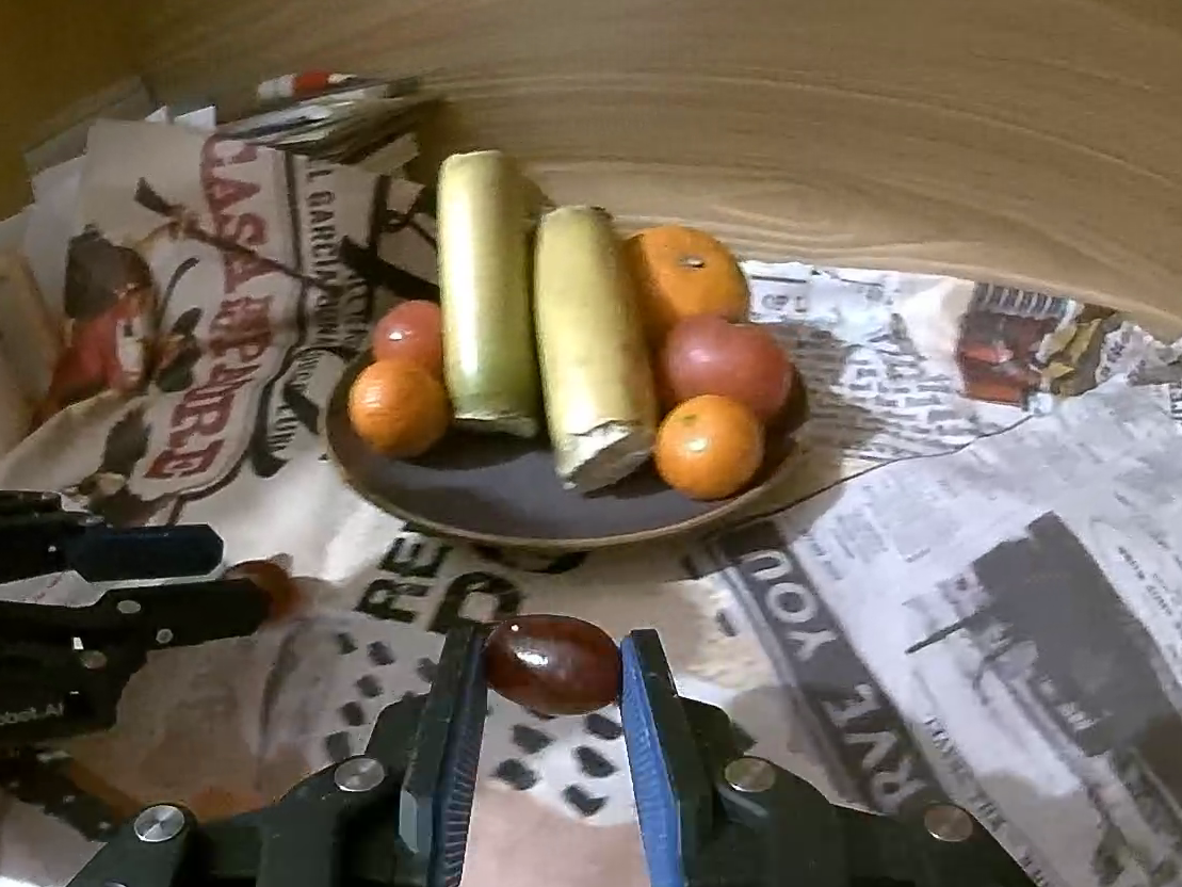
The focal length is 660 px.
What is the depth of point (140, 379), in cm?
33.6
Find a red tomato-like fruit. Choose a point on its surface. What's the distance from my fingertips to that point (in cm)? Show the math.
Where the fingertips would meet: at (552, 673), depth ≈ 12.9 cm
Red tomato-like fruit: at (710, 354), depth ≈ 21.9 cm
Forward = object depth - fingertip depth = 21.9 - 12.9 = 9.0 cm
Right of the fingertips ≈ 5.5 cm
Down from the fingertips ≈ -8.4 cm
Distance = sqrt(forward^2 + right^2 + down^2) = sqrt(9.0^2 + 5.5^2 + (-8.4)^2) = 13.5 cm
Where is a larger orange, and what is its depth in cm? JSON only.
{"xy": [685, 273], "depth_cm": 25.0}
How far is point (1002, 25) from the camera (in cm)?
20.0
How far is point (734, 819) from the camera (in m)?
0.071
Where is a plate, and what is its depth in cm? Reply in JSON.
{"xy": [485, 489], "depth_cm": 23.0}
